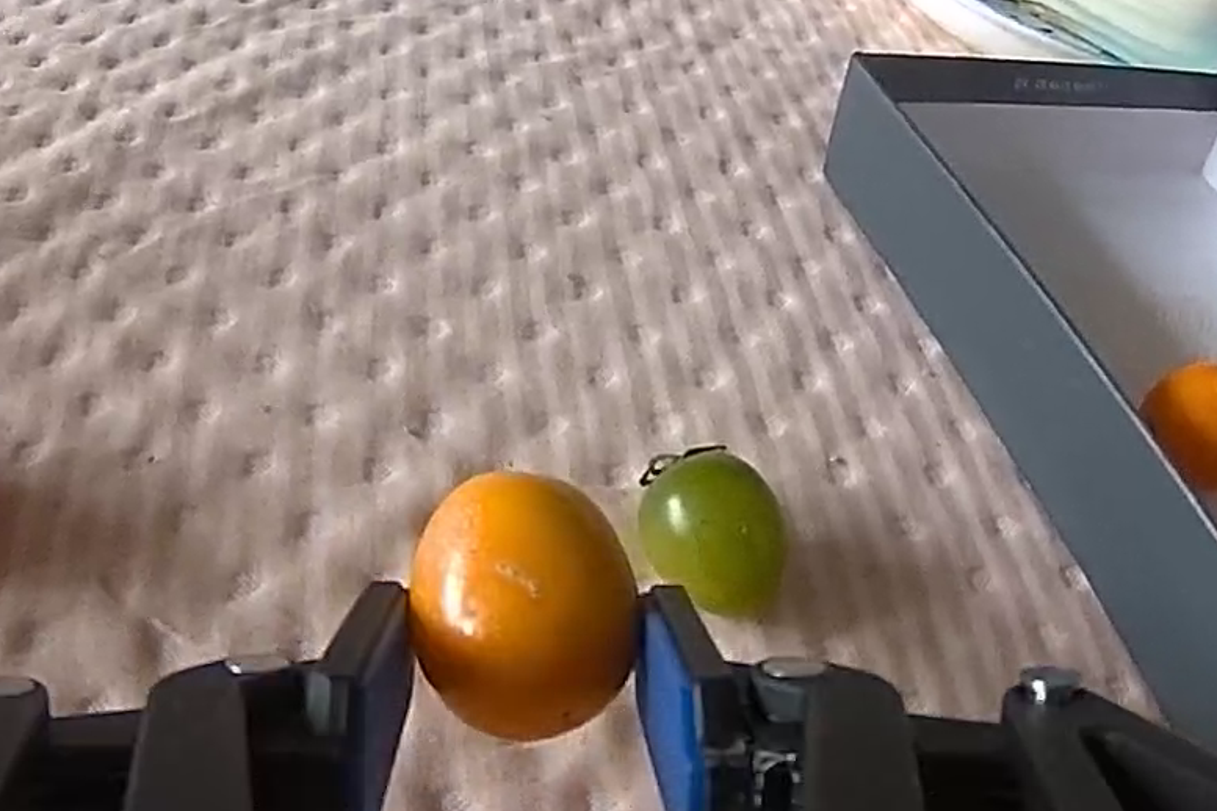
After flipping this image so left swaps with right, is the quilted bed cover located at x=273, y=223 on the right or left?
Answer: right
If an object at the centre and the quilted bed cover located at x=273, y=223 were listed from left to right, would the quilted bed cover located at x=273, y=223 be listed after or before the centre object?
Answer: before
